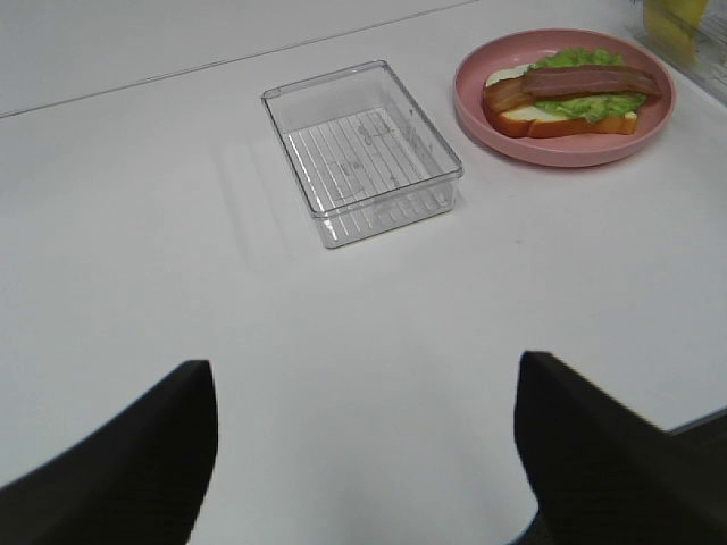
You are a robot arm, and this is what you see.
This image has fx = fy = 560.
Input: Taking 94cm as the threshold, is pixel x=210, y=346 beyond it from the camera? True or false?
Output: False
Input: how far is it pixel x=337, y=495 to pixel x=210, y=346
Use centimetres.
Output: 14.8cm
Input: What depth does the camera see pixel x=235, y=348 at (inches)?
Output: 16.6in
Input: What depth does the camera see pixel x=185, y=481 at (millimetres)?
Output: 101mm
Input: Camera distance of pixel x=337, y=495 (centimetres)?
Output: 34.6cm
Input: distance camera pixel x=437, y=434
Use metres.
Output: 0.366m
